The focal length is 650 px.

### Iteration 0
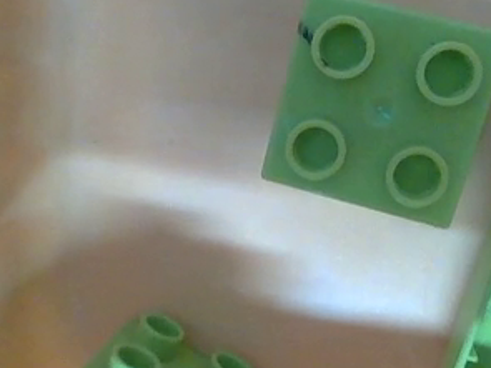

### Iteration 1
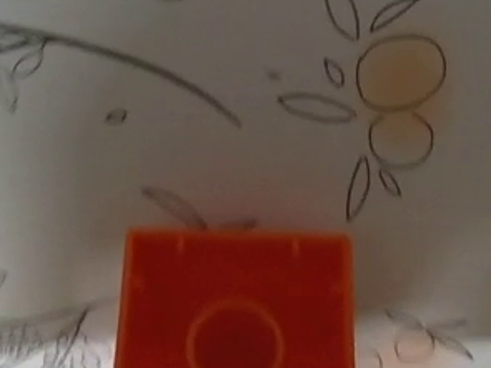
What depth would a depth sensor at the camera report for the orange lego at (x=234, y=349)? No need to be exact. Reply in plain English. By my estimate, the orange lego at (x=234, y=349) is 9 cm from the camera.
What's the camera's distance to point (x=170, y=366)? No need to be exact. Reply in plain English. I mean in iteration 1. Seen from the camera, point (x=170, y=366) lies at a depth of 8 cm.
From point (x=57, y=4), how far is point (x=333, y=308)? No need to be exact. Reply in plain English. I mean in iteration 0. The distance separating point (x=57, y=4) and point (x=333, y=308) is roughly 8 cm.
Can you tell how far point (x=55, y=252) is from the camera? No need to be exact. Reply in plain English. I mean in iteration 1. The depth of point (x=55, y=252) is 10 cm.
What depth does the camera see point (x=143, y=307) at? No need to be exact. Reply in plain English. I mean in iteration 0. The camera is separated from point (x=143, y=307) by 14 cm.
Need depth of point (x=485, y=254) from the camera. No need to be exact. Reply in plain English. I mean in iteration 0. Point (x=485, y=254) has a depth from the camera of 12 cm.
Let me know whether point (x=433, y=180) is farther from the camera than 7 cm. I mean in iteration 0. yes
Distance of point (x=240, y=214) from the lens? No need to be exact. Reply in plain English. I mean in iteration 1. The depth of point (x=240, y=214) is 10 cm.
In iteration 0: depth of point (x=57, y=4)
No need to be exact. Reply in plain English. Point (x=57, y=4) lies at roughly 12 cm from the camera.
